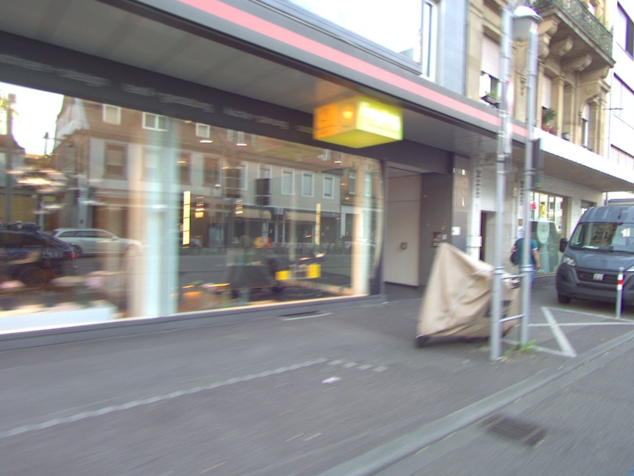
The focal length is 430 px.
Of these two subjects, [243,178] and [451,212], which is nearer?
[451,212]

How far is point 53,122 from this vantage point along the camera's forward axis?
22.9 feet

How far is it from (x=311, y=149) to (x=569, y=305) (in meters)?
6.97

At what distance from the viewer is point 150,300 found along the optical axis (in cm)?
607

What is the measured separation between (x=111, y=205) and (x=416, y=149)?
6616mm

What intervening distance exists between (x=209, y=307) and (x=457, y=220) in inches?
262

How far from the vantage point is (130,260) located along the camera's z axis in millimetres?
6634

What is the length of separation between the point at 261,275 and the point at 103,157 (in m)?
4.67

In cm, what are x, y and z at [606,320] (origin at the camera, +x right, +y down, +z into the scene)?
(550, 149, 820)

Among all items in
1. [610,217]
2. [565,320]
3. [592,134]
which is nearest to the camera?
[565,320]

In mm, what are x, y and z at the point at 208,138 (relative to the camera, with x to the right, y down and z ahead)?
(-1777, -1563, 7030)

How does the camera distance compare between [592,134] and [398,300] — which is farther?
[592,134]

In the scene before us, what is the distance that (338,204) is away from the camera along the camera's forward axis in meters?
14.4

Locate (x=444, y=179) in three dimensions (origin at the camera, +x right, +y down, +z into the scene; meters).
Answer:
(3.20, -1.41, 10.87)

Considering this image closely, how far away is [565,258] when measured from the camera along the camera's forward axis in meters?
10.7

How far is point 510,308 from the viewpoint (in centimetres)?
591

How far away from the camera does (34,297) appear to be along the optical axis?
7809mm

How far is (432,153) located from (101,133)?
7.05m

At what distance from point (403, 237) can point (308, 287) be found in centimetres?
364

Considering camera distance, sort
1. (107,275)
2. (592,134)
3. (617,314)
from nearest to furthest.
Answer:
1. (107,275)
2. (617,314)
3. (592,134)

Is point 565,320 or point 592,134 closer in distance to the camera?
point 565,320

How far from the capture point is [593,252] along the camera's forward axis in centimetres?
989

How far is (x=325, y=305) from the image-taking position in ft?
26.4
